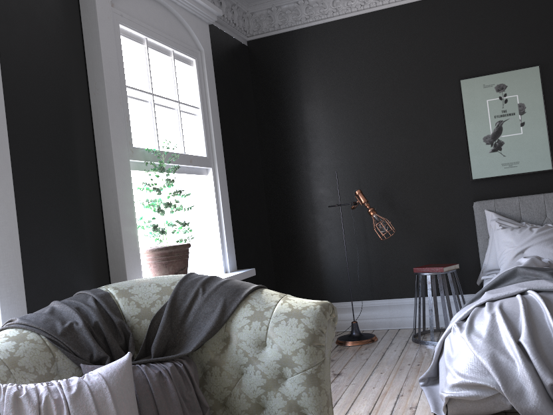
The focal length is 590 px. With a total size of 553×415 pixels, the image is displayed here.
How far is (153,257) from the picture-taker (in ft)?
14.0

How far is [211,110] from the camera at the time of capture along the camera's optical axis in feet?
18.2

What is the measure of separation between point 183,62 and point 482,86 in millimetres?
3121

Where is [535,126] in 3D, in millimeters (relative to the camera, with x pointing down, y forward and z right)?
(-822, 6019, 2613)

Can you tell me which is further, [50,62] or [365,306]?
[365,306]

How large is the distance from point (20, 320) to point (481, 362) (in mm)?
2600

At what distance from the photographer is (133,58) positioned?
14.6 ft

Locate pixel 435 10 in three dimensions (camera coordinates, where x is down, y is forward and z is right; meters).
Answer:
(-2.10, 6.36, 1.70)

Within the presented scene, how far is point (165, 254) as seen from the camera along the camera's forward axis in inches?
167

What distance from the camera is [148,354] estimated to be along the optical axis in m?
2.74

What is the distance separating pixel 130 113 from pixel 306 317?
235cm

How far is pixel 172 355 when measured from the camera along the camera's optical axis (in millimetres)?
2636

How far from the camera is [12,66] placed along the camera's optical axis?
11.0ft

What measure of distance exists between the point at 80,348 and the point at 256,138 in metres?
4.76

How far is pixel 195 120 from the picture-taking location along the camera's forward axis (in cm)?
533

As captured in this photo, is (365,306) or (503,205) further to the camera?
(365,306)

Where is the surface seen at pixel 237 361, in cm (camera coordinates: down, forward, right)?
(71, 273, -18)

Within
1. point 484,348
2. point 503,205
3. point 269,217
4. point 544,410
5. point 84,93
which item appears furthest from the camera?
point 269,217

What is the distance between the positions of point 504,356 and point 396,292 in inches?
120

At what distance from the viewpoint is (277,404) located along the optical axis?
8.63 ft

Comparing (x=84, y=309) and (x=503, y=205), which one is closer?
(x=84, y=309)

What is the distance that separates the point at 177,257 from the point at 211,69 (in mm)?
2181

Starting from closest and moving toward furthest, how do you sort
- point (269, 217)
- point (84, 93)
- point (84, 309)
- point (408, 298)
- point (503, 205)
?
point (84, 309) → point (84, 93) → point (503, 205) → point (408, 298) → point (269, 217)
